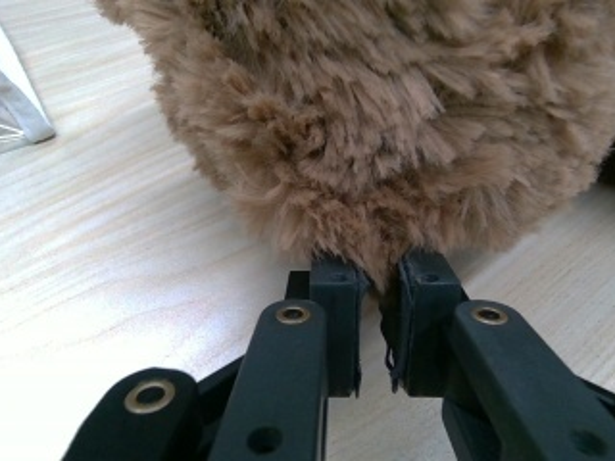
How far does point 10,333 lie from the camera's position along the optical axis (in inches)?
5.18

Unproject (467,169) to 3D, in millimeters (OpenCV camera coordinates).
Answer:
(32, -12, 82)

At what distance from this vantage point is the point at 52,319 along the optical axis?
0.134 meters

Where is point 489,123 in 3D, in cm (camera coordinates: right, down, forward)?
(3.5, -2.0, 7.8)

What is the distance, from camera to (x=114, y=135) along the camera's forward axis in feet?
0.637

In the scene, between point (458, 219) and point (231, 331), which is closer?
point (458, 219)

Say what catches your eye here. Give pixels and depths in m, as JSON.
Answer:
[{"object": "bear", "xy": [385, 116], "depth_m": 0.075}]

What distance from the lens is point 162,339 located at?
5.02 inches

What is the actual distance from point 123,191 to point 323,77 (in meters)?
0.123

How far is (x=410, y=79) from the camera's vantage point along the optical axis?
73mm

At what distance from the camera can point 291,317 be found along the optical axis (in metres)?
0.072

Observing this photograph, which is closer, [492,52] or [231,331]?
[492,52]

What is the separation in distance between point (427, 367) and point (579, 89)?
0.060 m

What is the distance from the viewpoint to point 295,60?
0.241 ft

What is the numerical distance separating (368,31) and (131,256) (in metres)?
0.110

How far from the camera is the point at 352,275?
0.080 m

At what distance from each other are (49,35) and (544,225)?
29.6cm

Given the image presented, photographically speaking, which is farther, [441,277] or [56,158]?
[56,158]
